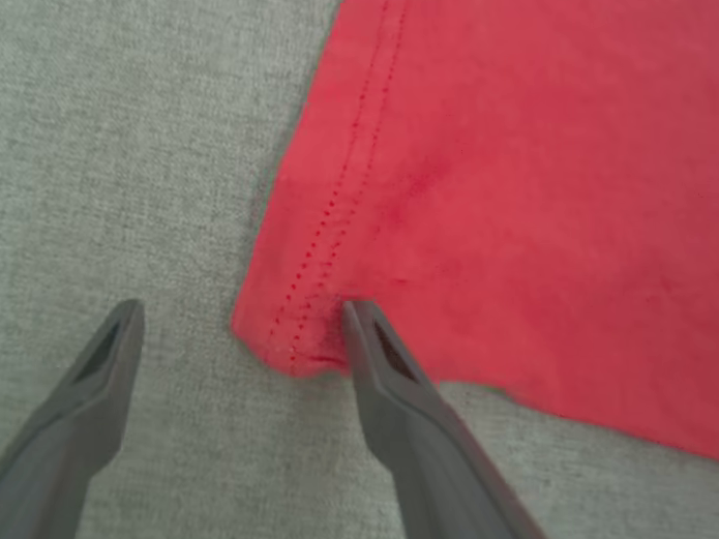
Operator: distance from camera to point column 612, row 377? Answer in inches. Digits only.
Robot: 5.4
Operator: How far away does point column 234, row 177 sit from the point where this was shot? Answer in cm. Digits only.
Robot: 11.0
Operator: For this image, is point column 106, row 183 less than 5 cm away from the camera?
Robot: no
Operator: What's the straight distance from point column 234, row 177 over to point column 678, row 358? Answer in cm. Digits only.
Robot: 11.8
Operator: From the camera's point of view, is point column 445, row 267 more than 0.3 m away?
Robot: no
